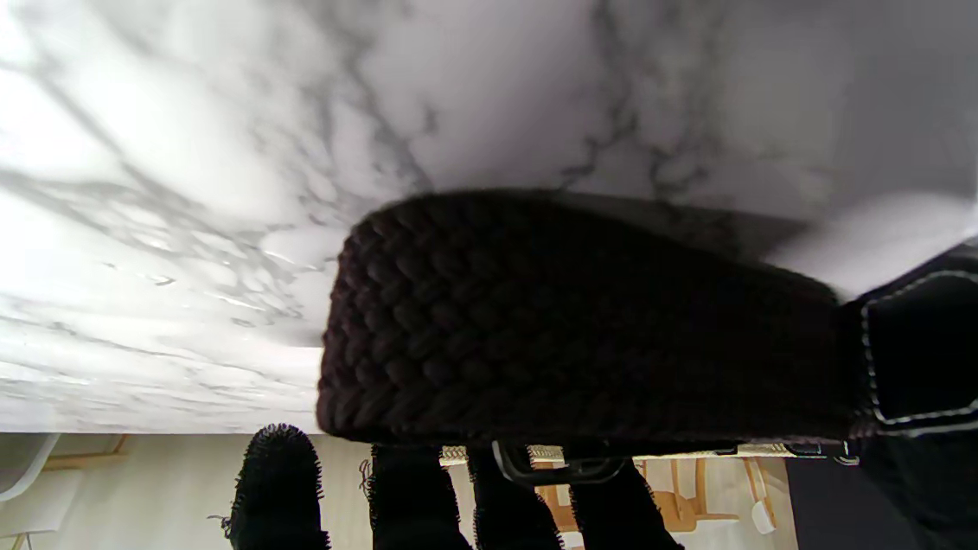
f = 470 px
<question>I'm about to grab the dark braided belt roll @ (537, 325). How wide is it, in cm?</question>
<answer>Probably around 3.0 centimeters.</answer>
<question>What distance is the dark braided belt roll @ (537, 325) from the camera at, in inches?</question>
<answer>Roughly 2.3 inches.</answer>
